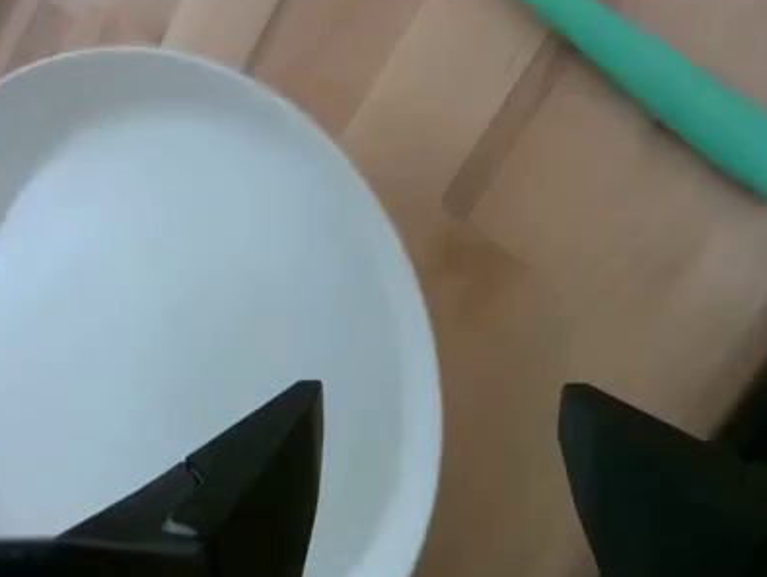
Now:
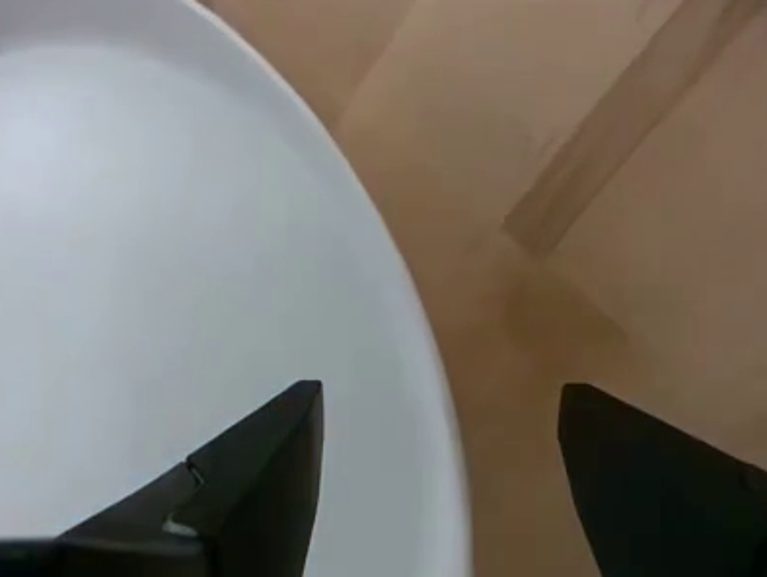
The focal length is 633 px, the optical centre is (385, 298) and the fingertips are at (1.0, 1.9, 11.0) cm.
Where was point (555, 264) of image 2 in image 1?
[474, 222]
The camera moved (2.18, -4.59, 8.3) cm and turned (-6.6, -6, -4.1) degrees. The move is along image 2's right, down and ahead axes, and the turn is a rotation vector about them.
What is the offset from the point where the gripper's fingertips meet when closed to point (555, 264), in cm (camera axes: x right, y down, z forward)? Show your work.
Match in image 1: (474, 222)
Lens distortion: small
Corrected for the turn = (474, 222) rotated by (6.6, 6, 4.1) degrees = (554, 154)
Parallax in y = 154 - 264 = -110 px
Pixels from centre = 154 - 298 = -144 px
Depth = (focal length · move down - pixels from centre · move ahead) / parallax = (633 · (-4.59) - (-144) · 8.3) / (-110) = (-2905.47 - (-1195.2)) / (-110) = -1710.27 / (-110) = 15.5 cm
Right of the camera = (x - centre x) · depth / focal length = (555 - 385) · 15.5 / 633 = 4.2 cm
Down from the camera = (y - centre y) · depth / focal length = (264 - 298) · 15.5 / 633 = -0.8 cm
Offset = (right, down, depth) - fingertips = (4.2, -0.8, 15.5) - (1.0, 1.9, 11.0) = (3.2, -2.7, 4.5) cm
Between the fingers? no
